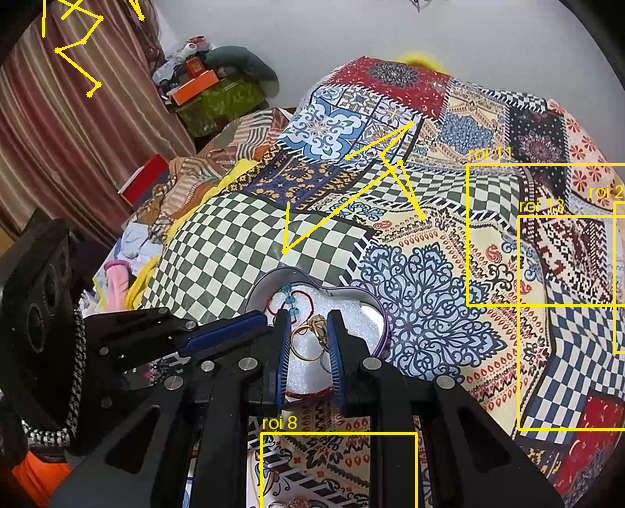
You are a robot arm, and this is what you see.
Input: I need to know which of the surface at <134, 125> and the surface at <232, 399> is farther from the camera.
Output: the surface at <134, 125>
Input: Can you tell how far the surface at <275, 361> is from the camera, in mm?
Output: 82 mm
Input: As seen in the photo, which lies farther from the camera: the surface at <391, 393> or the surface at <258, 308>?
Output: the surface at <258, 308>
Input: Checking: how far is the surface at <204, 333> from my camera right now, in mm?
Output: 129 mm
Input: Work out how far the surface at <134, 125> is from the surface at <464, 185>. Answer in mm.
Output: 1866 mm
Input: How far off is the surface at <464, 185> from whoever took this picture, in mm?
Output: 208 mm
